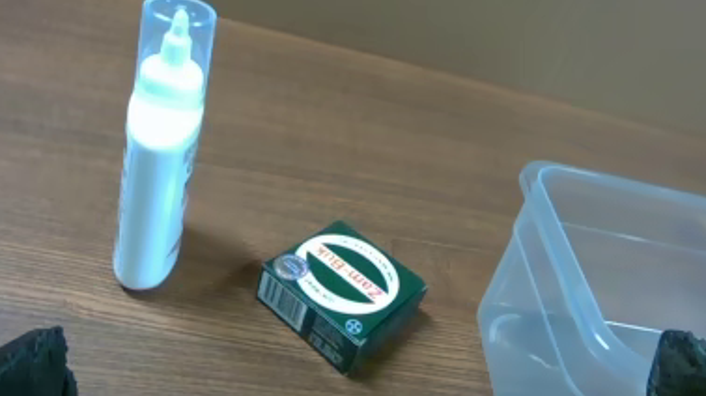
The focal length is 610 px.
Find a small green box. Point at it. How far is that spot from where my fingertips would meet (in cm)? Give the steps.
Where the fingertips would meet: at (357, 361), depth ≈ 9.5 cm
Small green box: at (338, 292), depth ≈ 29.7 cm
Ahead = object depth - fingertip depth = 29.7 - 9.5 = 20.2 cm
Right of the fingertips ≈ -1.1 cm
Down from the fingertips ≈ 3.7 cm
Total distance = sqrt(ahead^2 + right^2 + down^2) = sqrt(20.2^2 + (-1.1)^2 + 3.7^2) = 20.6 cm
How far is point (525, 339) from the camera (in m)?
0.29
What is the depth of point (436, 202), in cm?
43.1
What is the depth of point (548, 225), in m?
0.27
